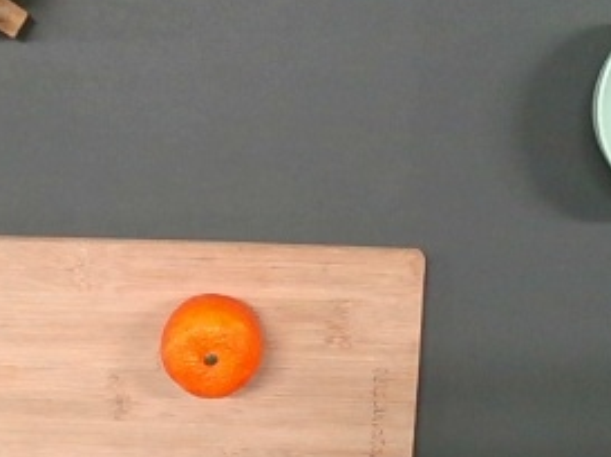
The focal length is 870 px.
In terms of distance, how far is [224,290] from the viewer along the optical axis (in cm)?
60.6

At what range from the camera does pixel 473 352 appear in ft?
2.08

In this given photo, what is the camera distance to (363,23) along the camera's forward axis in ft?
1.97

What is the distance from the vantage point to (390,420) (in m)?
0.62

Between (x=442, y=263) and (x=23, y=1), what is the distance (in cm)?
34.2

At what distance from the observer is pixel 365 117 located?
1.995ft

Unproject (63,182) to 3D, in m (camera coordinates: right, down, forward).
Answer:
(-0.171, -0.032, 0.606)

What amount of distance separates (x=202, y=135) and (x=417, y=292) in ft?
0.61

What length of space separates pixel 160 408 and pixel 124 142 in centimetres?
19.2

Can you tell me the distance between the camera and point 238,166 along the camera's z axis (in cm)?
60.9

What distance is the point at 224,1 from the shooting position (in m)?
0.59

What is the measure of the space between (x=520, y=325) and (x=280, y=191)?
7.81 inches

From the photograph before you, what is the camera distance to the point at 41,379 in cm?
61.3

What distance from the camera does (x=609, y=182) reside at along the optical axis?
620 mm

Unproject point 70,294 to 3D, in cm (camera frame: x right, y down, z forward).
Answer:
(-16.6, 4.7, 60.4)

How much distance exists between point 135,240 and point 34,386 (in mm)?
129

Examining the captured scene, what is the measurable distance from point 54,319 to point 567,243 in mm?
368

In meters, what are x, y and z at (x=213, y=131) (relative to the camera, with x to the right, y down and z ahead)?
(-0.064, -0.067, 0.605)
